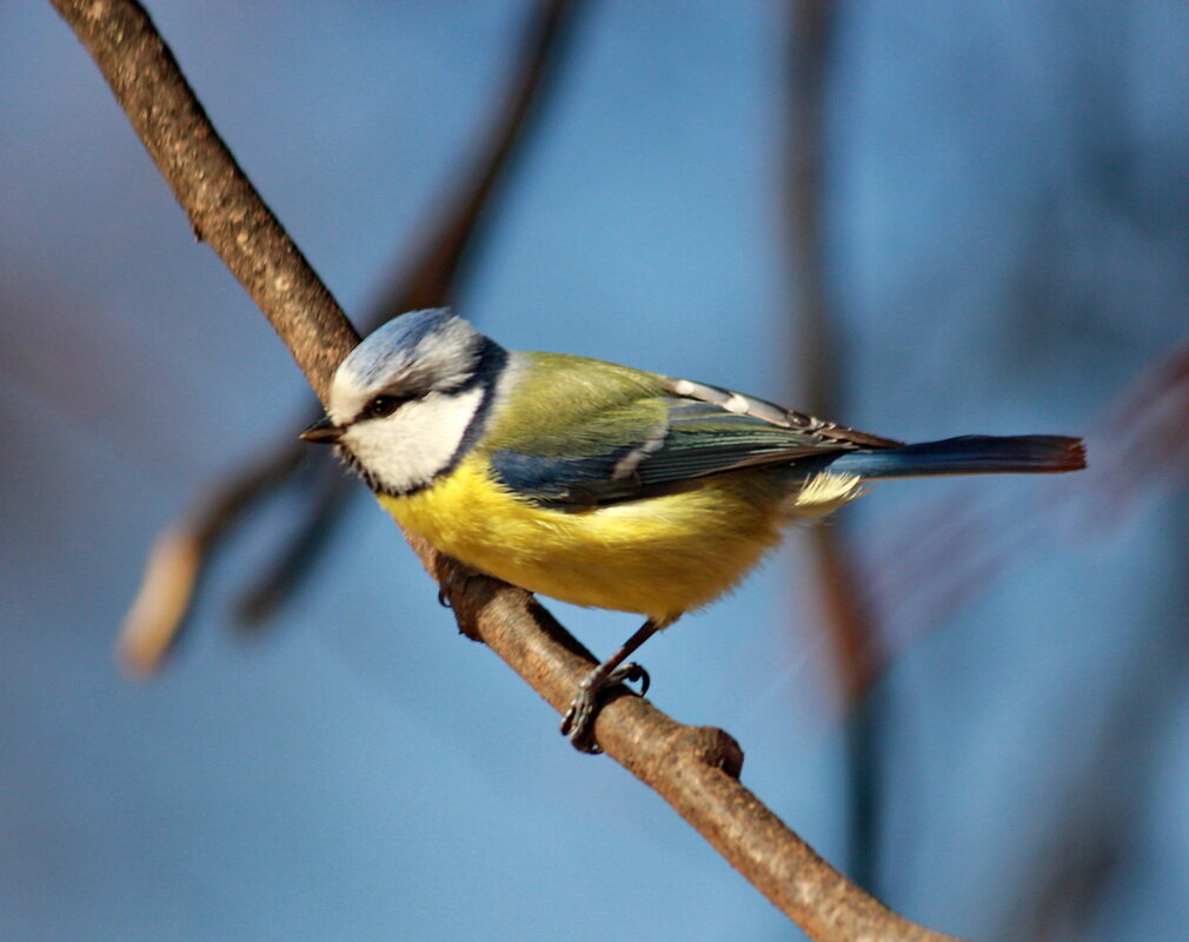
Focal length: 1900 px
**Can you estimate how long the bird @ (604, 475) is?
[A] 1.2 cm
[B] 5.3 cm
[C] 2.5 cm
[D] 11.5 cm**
[D] 11.5 cm

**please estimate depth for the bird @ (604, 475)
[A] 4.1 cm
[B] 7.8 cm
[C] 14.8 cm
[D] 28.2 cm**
[D] 28.2 cm

